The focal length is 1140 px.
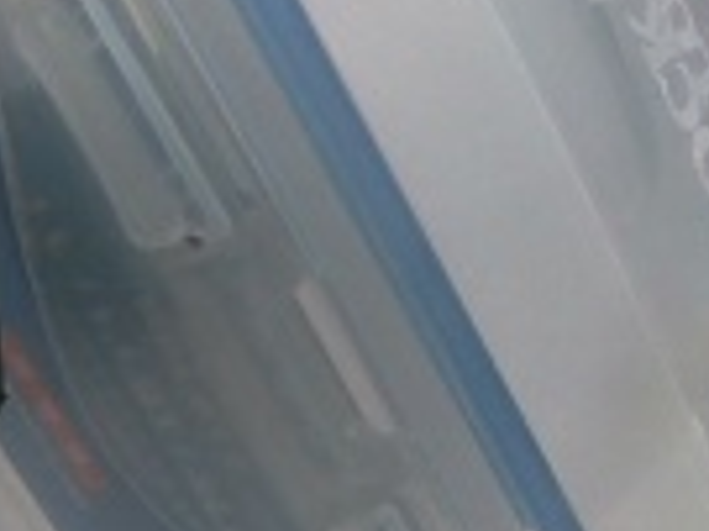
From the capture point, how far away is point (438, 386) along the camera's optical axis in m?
0.08

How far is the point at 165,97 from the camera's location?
2.88 inches

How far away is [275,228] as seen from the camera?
7.5 centimetres

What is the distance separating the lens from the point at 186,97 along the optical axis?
73 millimetres

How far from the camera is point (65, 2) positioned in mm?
72

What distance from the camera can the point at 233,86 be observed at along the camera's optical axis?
0.235ft

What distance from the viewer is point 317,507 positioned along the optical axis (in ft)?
0.28

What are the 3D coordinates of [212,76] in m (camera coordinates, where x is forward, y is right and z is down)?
(0.072, -0.009, -0.012)

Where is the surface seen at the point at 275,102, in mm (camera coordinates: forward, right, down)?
(71, -5, -10)

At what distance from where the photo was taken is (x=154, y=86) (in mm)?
73

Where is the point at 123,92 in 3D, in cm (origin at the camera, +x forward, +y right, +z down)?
(7.4, -1.5, -1.1)

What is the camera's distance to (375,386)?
0.08 meters
